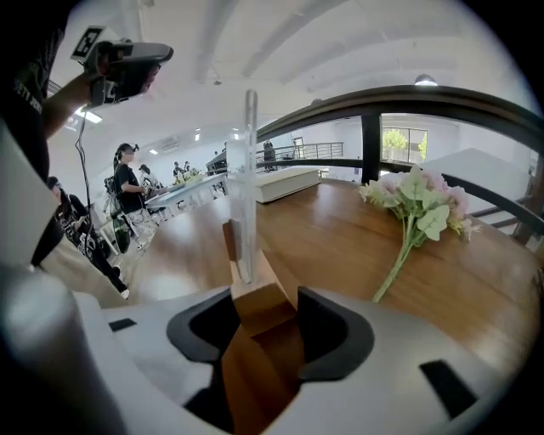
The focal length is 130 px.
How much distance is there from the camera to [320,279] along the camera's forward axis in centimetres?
11.7

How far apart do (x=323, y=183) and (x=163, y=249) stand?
0.48 m

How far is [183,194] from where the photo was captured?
987mm

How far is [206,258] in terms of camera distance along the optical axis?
18.4 cm

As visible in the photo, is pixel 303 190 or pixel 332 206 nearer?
pixel 332 206

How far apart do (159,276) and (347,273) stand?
0.878 feet

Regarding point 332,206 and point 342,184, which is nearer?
point 332,206

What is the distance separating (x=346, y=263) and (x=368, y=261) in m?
0.03

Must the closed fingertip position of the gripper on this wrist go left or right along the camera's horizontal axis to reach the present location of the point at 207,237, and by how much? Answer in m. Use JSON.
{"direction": "left", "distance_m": 0.124}

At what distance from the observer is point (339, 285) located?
0.347ft

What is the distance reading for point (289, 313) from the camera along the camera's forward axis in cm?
8.2

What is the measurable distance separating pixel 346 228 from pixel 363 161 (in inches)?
13.09

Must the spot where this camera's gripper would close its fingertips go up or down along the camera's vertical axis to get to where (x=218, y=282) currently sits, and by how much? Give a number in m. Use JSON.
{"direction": "down", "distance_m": 0.021}

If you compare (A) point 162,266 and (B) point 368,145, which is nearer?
(A) point 162,266

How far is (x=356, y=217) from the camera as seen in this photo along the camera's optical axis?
19.3 cm

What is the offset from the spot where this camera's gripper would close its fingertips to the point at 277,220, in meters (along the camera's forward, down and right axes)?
(0.135, -0.055, 0.016)

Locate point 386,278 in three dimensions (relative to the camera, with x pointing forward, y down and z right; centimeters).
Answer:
(9.4, 5.5, 11.0)

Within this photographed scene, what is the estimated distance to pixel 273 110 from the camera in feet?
12.68

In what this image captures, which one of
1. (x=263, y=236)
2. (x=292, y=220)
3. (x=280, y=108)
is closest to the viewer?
(x=263, y=236)

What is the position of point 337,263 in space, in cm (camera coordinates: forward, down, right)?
(12.8, 4.7, 7.2)

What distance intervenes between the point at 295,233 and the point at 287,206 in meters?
0.10

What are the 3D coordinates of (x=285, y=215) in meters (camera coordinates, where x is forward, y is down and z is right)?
(0.253, -0.012, 0.025)

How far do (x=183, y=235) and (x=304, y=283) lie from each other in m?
0.29

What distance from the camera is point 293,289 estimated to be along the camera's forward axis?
0.12 metres

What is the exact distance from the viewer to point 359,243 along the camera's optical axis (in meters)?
0.14

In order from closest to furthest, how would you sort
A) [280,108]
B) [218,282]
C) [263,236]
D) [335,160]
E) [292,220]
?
[218,282] → [263,236] → [292,220] → [335,160] → [280,108]

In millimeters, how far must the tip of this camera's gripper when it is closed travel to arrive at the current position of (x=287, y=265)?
45
